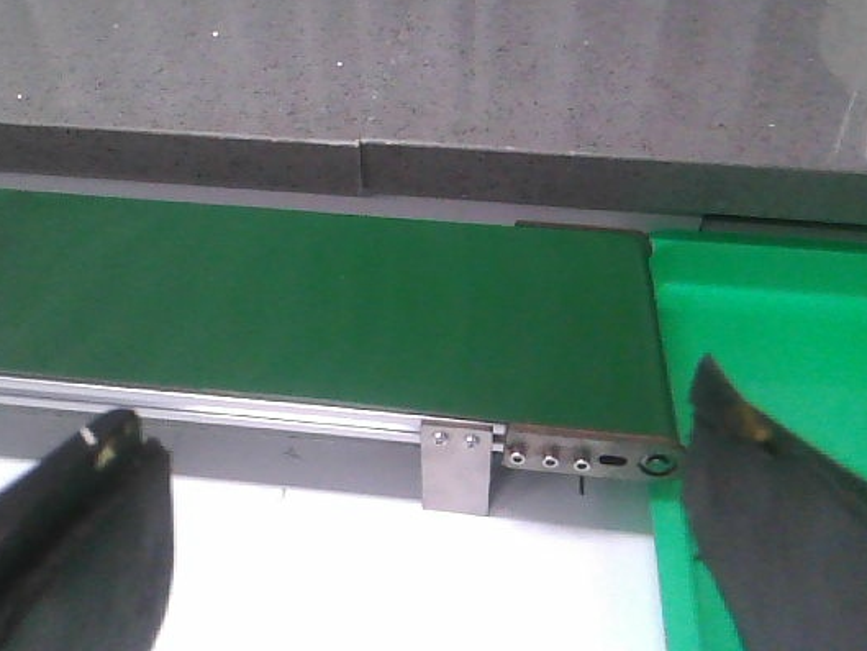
**Question:** Relative to where the hand is now, is the metal bracket near column 454, row 446 left or right?
**Answer:** Right, judging by the image.

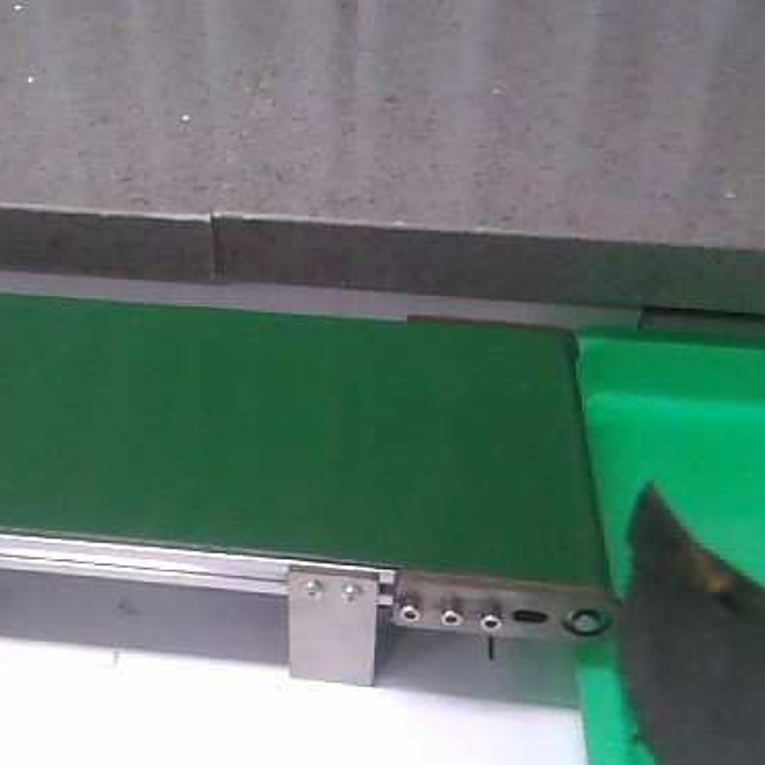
**Question:** Relative to where the hand is now, is the metal bracket near column 332, row 603 left or right?
**Answer:** Right, judging by the image.

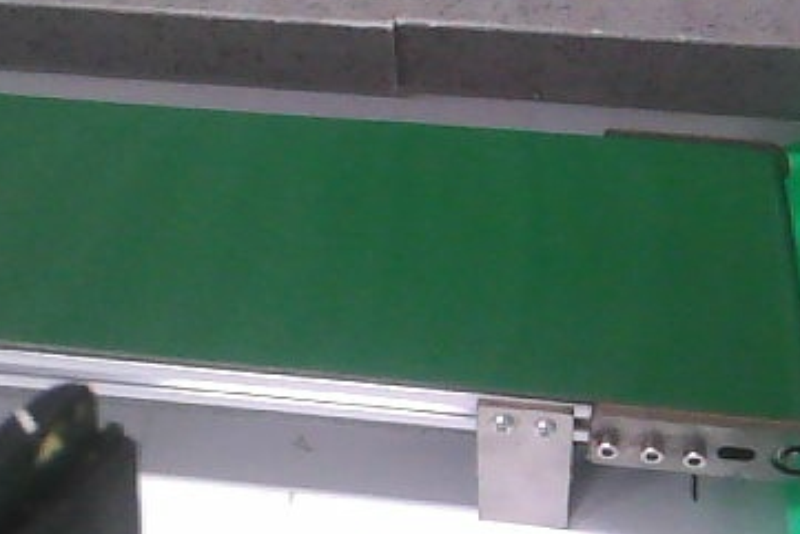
**Question:** Relative to where the hand is now, is the metal bracket near column 521, row 435 left or right?
**Answer:** Right, judging by the image.

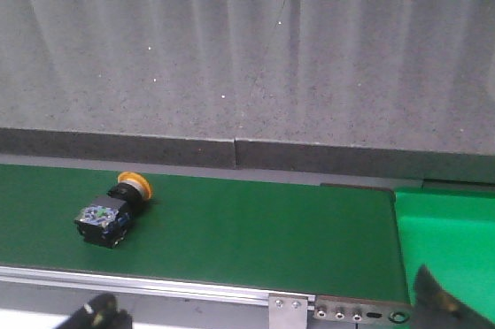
**Question:** Relative to where the hand is now, is the metal bracket near column 286, row 309 left or right?
**Answer:** Right, judging by the image.

